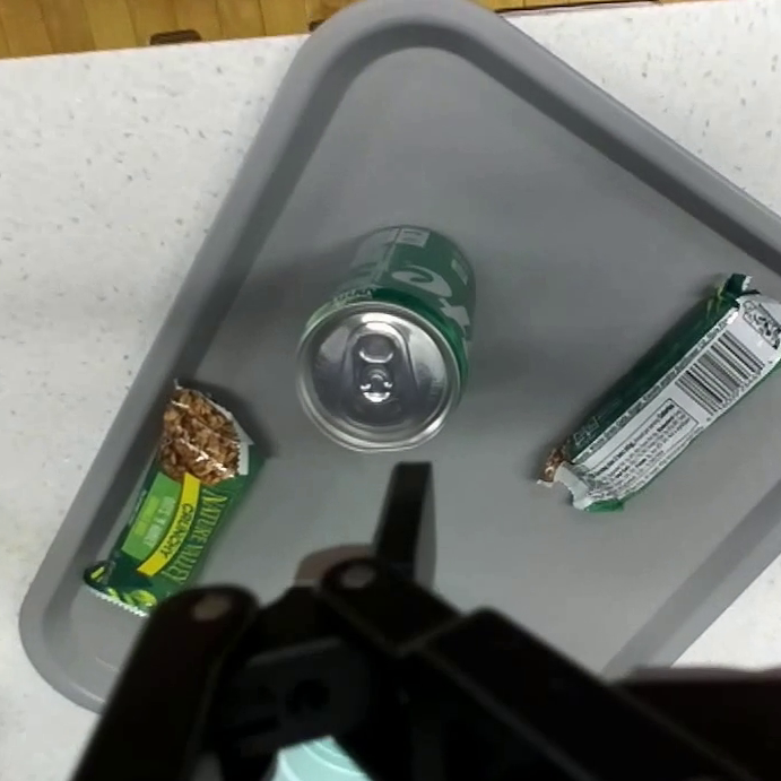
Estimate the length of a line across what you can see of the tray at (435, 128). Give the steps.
Actual size ~ 30.3 cm
Opposite edges: (174, 302), (742, 588)
Size in pixels = sqrt((742 - 174)**2 + (588 - 302)**2) = 636 px
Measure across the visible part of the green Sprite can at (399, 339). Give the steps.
Actual size ~ 5.3 cm
Opposite edges: (304, 331), (468, 346)
Size in pixels = sqrt((468 - 304)**2 + (346 - 331)**2) = 165 px
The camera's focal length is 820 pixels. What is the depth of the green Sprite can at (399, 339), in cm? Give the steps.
Depth = focal length * actual size / size in pixels = 820 * 5.3 / 165 = 26.3 cm
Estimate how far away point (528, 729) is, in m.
0.078
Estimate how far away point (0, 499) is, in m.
0.414
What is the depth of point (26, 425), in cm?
39.6
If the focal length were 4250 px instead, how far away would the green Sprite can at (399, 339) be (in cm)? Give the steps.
Depth = focal length * actual size / size in pixels = 4250 * 5.3 / 165 = 136.5 cm
